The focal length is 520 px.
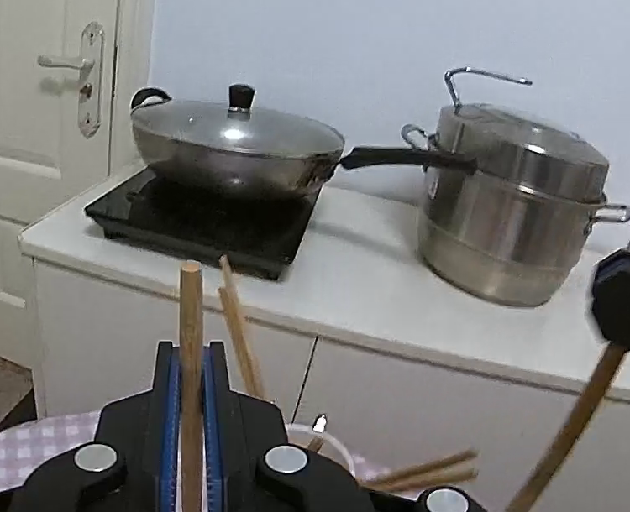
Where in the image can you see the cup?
(343, 452)

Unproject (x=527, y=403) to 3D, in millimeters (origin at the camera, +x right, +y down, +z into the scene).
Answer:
(273, 181, 594)

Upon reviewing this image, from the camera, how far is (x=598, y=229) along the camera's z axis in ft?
3.299

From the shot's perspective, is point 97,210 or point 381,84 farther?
point 381,84

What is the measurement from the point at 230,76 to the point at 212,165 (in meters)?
0.404

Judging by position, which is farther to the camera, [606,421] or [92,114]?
[92,114]

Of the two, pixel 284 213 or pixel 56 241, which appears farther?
pixel 284 213

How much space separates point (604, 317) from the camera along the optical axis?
10.6 cm

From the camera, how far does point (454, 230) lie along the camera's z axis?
70.6cm

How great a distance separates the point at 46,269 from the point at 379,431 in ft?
1.572

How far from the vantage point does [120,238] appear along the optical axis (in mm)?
660

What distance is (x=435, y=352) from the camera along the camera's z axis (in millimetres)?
582

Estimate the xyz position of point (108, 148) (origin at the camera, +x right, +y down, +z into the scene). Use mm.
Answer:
(-444, -235, 1052)

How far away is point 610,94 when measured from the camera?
883 mm

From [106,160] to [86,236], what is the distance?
0.482 metres

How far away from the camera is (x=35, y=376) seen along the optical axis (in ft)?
2.277

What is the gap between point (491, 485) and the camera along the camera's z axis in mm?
654

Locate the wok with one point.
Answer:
(238,140)

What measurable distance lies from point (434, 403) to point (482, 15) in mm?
684
